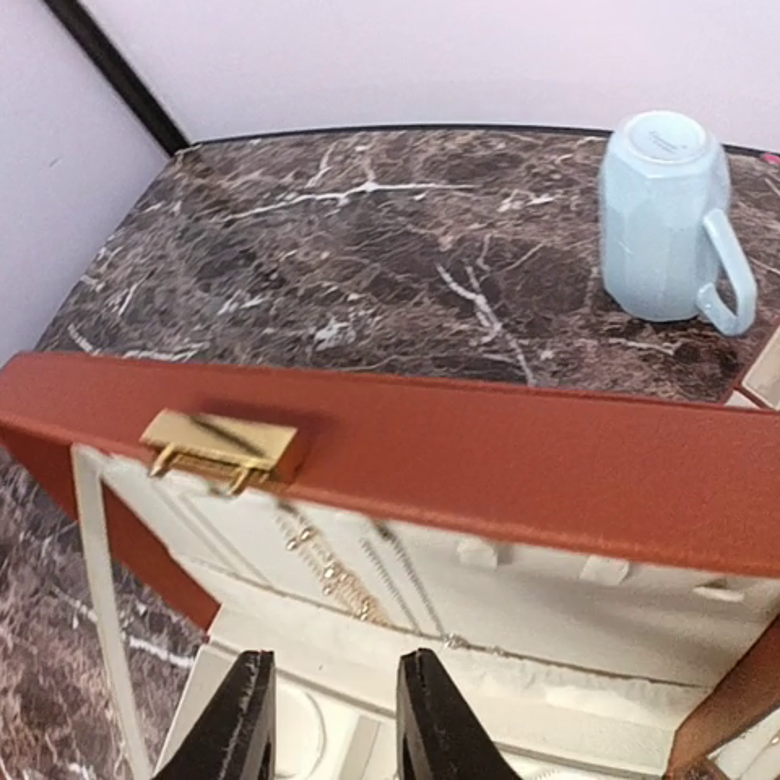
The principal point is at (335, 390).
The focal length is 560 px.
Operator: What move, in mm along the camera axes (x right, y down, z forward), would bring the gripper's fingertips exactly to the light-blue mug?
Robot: (175, -131, 155)
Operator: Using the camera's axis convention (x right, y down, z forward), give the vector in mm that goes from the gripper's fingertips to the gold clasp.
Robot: (-22, -42, 2)
